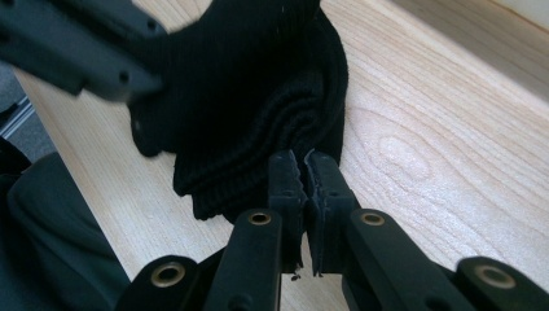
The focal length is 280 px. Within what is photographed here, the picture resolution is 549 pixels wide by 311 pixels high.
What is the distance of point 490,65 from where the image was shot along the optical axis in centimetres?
11.9

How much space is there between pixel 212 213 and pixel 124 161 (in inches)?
2.88

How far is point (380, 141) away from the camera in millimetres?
123

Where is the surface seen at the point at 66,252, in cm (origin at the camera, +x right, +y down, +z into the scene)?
(-14.5, 6.8, 19.5)

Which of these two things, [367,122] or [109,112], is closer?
[367,122]

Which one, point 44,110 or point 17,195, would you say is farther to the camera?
point 17,195

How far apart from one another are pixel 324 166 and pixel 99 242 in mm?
191

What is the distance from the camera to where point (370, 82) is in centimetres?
13.0

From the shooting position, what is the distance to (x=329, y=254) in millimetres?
67

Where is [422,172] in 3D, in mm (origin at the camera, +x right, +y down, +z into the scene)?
(61, 7, 115)

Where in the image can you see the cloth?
[259, 83]

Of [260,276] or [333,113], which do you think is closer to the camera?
[260,276]

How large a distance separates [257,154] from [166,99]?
3.7 cm

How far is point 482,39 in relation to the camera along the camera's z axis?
12.2 centimetres

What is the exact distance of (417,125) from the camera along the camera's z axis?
120 millimetres

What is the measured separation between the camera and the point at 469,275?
50 millimetres

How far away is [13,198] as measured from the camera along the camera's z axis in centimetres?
22.8

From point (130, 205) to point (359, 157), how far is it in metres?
0.12
